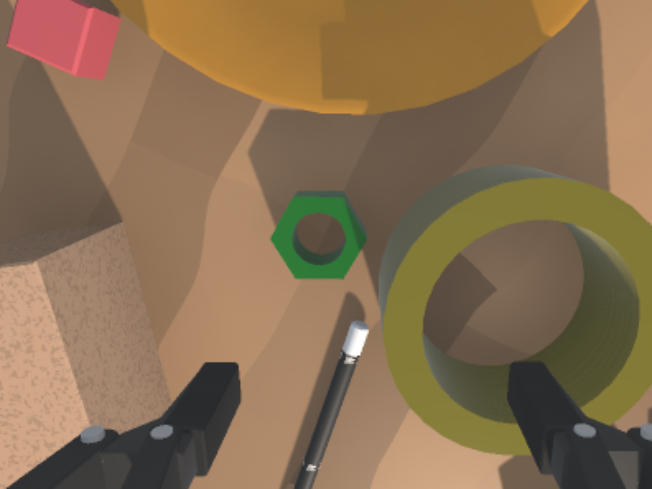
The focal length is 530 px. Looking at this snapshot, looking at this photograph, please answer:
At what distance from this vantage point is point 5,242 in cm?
21.1

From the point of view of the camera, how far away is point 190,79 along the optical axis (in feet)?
0.694

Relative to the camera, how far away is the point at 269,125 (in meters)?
0.213

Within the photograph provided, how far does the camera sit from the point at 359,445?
244mm

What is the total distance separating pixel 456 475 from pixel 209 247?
0.514 ft

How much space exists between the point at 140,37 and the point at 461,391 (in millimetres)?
179

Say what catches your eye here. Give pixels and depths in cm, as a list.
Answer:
- pen [318, 443]: 23.5 cm
- block [61, 30]: 18.8 cm
- box [40, 344]: 17.2 cm
- nut [312, 260]: 21.1 cm

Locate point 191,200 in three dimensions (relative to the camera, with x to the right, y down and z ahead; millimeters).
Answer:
(-53, -17, 222)

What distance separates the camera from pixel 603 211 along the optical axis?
16.5 centimetres

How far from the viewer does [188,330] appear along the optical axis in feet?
0.771

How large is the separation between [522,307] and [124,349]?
0.163 metres

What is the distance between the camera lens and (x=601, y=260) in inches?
7.64

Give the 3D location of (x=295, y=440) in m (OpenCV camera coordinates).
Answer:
(-0.014, 0.092, 0.245)

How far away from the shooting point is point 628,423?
23.3cm
